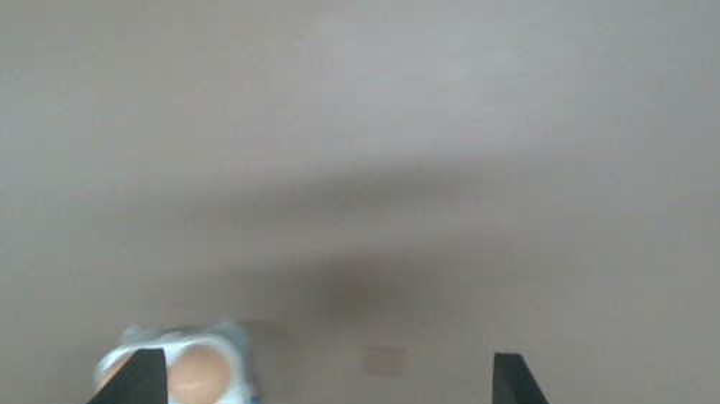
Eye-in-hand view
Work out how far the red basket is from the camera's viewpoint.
not visible

Can the camera see the box right now?
yes

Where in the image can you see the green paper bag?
not in view

